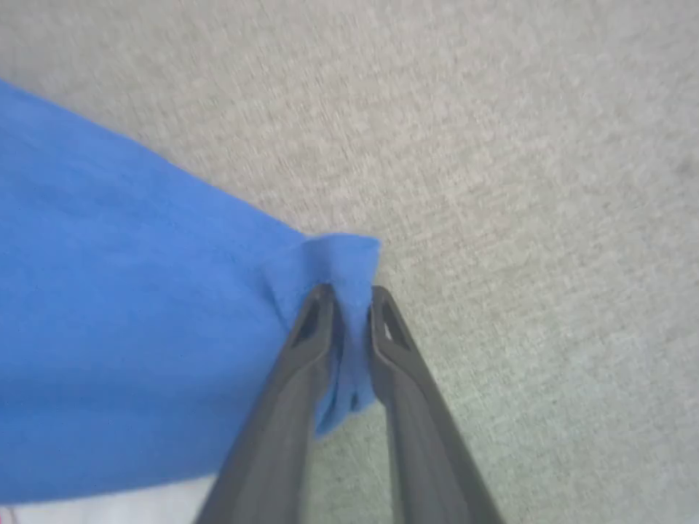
Prompt: distance from camera to the surface at (559, 370), in inches?
Response: 4.5 in.

Prompt: How far away from the viewer does the surface at (309, 57) sit, in inches?
Response: 4.6 in.

Prompt: Check whether the distance from the camera to the surface at (234, 144) is below 2.6 in.
Response: No.

Prompt: does the camera sit more than 3 in from the surface at (546, 399)
Response: Yes.

Prompt: How far would I have to move to get from the surface at (309, 57) to the surface at (593, 41) in a straight line, in inches?
Response: 3.9 in.

Prompt: Depth reading at the surface at (531, 334), in inches?
Response: 4.5 in.

